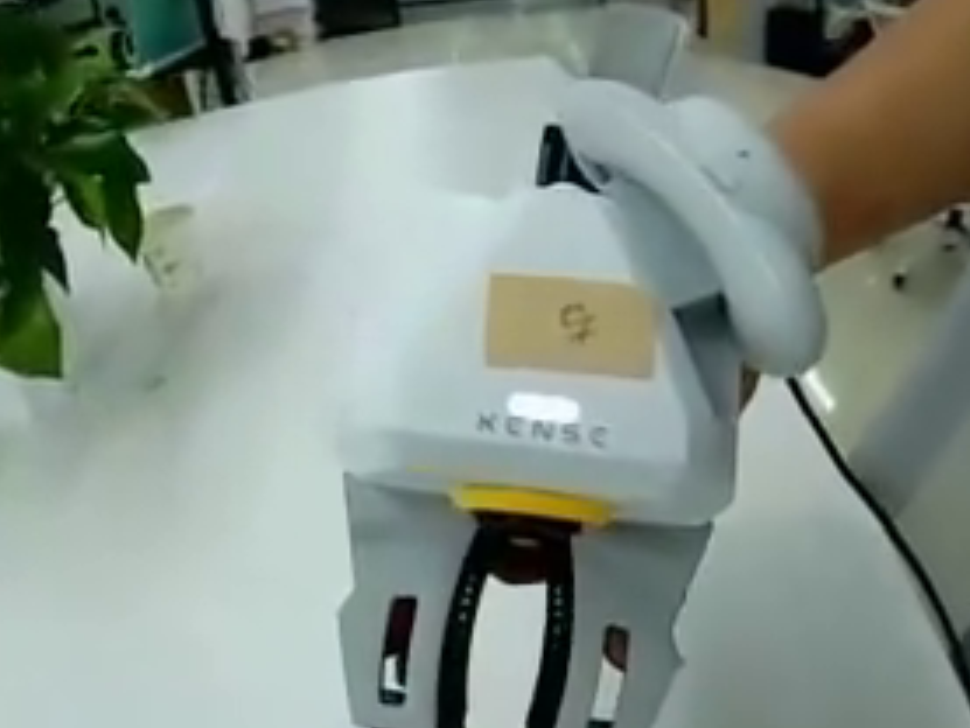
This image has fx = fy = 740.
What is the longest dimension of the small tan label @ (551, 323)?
2.4 cm.
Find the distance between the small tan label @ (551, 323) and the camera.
10.7 cm.
